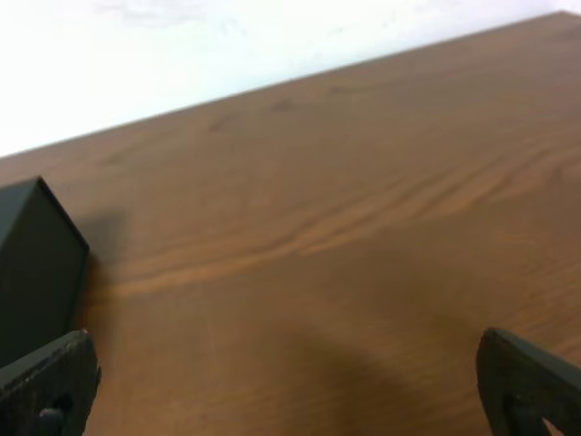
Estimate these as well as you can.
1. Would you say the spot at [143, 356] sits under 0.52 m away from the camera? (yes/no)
yes
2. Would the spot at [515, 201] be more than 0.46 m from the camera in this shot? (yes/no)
no
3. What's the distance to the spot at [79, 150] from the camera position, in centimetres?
around 51.8 cm
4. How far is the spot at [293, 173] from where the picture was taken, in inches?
around 15.3 in
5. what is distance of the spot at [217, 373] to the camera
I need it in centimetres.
around 23.8 cm
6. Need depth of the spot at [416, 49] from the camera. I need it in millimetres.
around 582 mm
